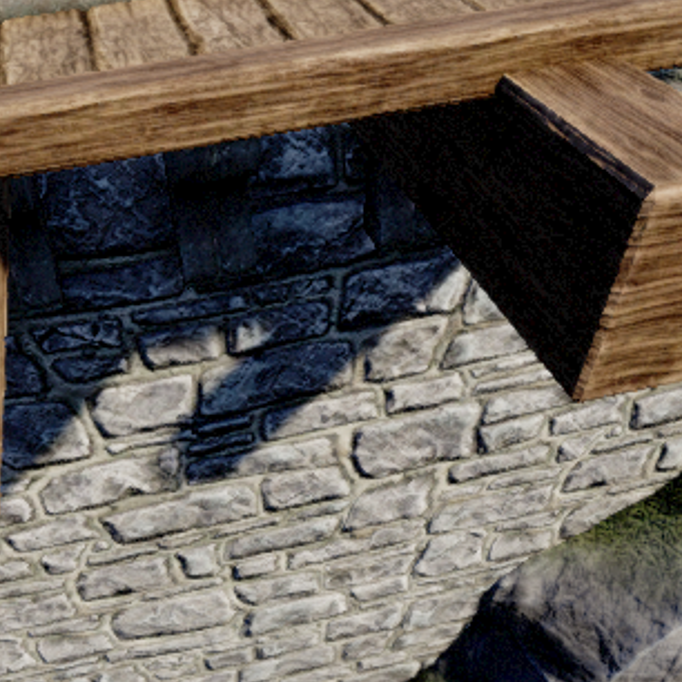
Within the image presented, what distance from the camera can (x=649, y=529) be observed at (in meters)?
5.97

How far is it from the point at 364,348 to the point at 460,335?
0.56m

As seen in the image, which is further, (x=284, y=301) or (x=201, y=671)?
(x=201, y=671)

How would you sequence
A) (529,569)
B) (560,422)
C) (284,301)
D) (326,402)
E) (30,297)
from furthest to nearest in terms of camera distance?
1. (529,569)
2. (560,422)
3. (326,402)
4. (284,301)
5. (30,297)

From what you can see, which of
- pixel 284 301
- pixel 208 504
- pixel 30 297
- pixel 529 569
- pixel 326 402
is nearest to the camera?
pixel 30 297

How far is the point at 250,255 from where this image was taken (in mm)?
3017

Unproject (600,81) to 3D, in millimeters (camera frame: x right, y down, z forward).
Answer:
(521, -545, 1618)

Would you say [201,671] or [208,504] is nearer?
[208,504]

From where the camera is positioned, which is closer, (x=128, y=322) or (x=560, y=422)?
(x=128, y=322)

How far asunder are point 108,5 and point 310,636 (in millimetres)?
5360

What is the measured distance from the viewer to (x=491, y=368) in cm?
441

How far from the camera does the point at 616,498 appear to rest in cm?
592

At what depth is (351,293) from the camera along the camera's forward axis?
3.66 metres

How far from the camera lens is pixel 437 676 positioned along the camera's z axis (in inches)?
277

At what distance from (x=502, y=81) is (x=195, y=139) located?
2.25 ft

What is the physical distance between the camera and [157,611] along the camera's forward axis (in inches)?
199

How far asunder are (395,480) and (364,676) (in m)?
2.98

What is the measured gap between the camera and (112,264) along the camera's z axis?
3064 mm

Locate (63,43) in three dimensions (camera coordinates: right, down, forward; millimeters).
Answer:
(-683, -730, 1644)

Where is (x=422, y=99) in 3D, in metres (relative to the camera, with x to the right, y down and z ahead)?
(0.16, -0.53, 1.62)

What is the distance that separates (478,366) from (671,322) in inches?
111

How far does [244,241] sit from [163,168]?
45 centimetres

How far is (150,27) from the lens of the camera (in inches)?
67.6
